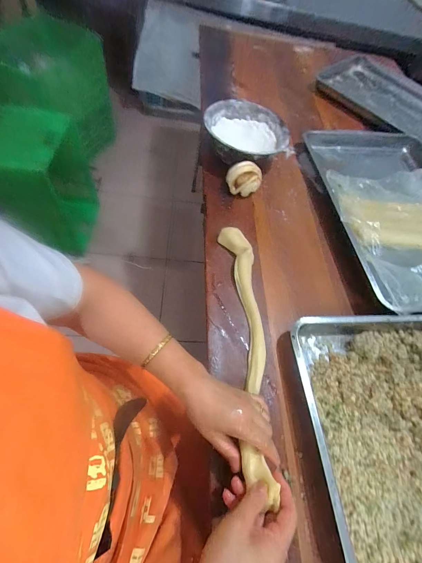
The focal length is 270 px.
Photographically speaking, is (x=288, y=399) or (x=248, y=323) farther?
(x=248, y=323)

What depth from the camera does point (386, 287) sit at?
525 millimetres

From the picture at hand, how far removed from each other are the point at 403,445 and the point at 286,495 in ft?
0.766

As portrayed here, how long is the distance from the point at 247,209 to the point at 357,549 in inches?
24.92

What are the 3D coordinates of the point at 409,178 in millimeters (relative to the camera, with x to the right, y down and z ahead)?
(553, -287, 743)

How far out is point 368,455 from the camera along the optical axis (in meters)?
0.411

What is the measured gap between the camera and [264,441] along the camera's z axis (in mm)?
353

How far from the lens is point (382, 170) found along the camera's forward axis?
907 millimetres

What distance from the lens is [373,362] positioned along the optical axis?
1.603 ft

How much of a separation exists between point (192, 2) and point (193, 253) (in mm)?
1617

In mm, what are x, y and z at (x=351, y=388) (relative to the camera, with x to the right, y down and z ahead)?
(236, 178, 447)

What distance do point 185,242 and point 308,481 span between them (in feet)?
4.022

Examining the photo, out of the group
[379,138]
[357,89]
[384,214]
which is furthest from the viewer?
[357,89]

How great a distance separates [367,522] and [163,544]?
0.291 meters

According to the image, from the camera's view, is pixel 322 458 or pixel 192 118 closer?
pixel 322 458

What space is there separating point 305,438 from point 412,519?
0.178 metres

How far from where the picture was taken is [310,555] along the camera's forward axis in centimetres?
35.8

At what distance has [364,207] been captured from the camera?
682 mm

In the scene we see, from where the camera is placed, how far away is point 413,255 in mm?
636

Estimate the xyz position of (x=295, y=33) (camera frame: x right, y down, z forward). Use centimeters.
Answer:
(49.6, -146.1, 157.6)

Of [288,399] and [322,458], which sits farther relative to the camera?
[288,399]

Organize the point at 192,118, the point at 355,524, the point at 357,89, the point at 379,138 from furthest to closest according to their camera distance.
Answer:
the point at 192,118, the point at 357,89, the point at 379,138, the point at 355,524

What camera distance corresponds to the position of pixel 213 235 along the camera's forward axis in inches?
23.74
